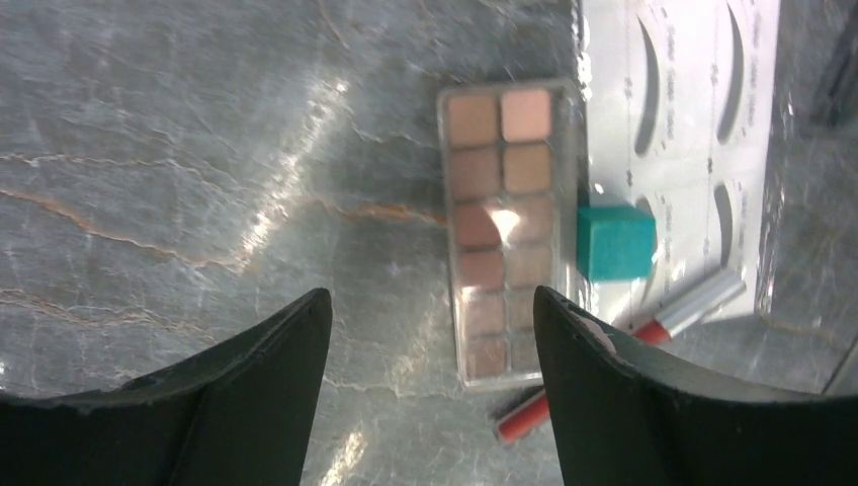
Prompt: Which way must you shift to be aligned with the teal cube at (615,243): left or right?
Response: Going by the photo, right.

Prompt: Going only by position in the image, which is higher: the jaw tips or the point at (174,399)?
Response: The jaw tips are higher in the image.

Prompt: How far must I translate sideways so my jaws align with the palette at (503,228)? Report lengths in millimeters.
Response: Roughly 30 mm right.

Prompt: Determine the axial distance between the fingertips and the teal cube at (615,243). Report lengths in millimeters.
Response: Approximately 25 mm.

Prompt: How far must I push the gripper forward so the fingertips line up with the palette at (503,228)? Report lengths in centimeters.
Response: It's 4.1 cm.

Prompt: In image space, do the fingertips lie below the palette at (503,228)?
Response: Yes.

